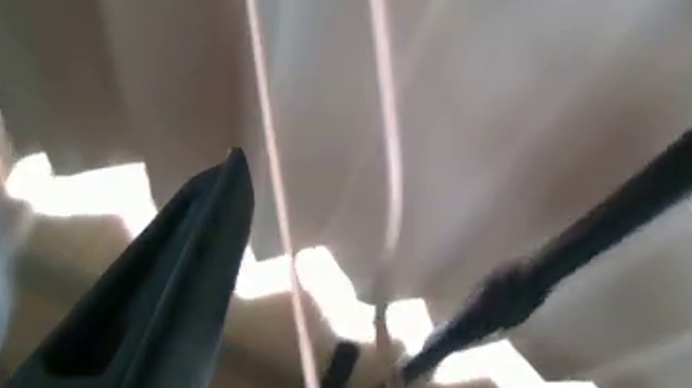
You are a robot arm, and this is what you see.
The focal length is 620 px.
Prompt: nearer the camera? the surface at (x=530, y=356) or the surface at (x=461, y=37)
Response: I'd say the surface at (x=461, y=37).

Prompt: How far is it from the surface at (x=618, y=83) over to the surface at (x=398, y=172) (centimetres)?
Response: Approximately 28.3 centimeters.

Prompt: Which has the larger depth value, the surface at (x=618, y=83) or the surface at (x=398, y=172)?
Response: The surface at (x=398, y=172) is the more distant one.

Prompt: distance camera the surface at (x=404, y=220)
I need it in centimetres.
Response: I'd say 78.0 centimeters.

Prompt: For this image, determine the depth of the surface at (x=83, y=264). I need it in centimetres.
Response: Close to 100.7 centimeters.

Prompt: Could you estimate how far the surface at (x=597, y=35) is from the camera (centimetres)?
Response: Around 44.0 centimeters.

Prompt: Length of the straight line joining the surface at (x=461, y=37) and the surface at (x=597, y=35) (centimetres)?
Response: Roughly 10.8 centimeters in a straight line.

